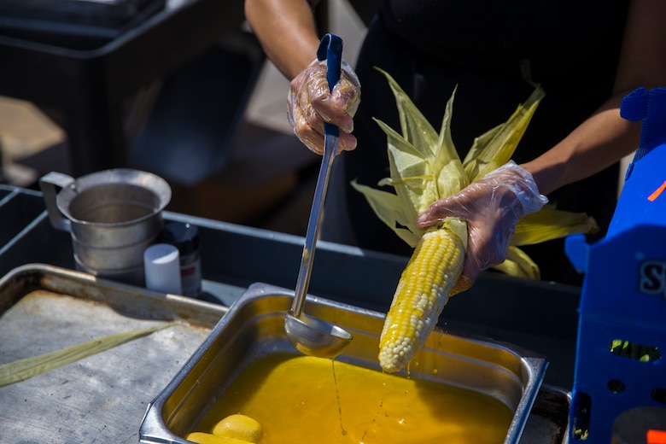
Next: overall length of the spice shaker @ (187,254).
Based on the photo, the length of the spice shaker @ (187,254) is estimated at 8.8 cm.
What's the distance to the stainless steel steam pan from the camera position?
The stainless steel steam pan is at a depth of 117.3 cm.
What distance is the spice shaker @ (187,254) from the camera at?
The camera is separated from the spice shaker @ (187,254) by 127.5 cm.
